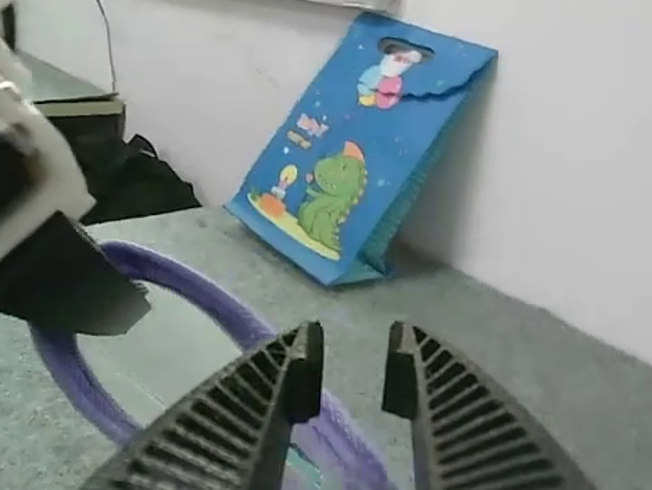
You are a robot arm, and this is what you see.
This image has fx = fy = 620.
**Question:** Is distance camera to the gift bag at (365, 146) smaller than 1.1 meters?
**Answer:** Yep

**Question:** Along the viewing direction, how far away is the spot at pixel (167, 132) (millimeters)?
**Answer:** Around 1094 millimeters.

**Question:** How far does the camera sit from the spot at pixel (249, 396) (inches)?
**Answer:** Roughly 4.2 inches from the viewpoint.

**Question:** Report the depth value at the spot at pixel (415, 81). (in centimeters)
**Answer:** Approximately 58.6 centimeters.

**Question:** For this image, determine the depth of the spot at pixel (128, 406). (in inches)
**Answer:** Depth: 16.0 inches.

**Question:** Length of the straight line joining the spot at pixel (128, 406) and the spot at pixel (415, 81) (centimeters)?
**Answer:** Roughly 37.4 centimeters.

